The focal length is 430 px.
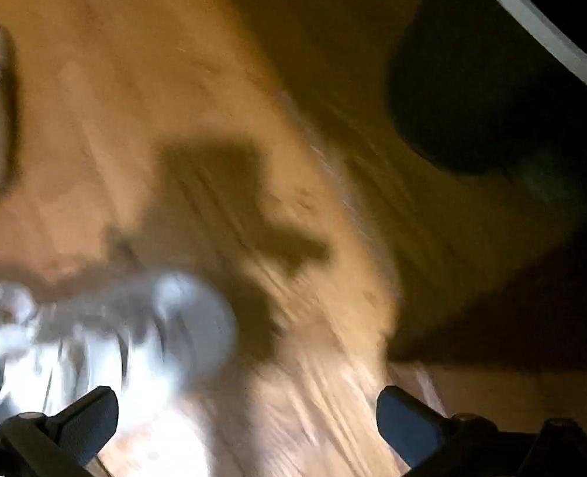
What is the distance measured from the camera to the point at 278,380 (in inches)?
14.53

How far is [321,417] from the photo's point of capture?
1.210 feet

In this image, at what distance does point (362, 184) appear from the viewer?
0.437 meters

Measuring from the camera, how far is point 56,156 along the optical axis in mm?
375

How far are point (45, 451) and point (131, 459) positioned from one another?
314 mm

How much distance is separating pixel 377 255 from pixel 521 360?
0.702 feet

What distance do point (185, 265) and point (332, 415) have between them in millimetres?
190

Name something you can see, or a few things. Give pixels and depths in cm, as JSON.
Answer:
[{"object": "wooden floor", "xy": [128, 90], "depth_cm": 40.7}]

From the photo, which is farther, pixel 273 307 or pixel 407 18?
pixel 407 18

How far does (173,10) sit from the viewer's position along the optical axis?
1.452 feet

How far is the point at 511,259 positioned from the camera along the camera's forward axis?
46.0 cm

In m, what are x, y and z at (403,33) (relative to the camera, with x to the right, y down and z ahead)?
(0.144, -0.263, 0.503)

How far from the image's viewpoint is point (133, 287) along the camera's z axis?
0.361 m

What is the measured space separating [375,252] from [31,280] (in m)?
0.325

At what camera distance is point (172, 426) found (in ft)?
1.112

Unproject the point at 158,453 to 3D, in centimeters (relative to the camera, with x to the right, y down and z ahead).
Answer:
(-11.4, 18.3, 33.0)
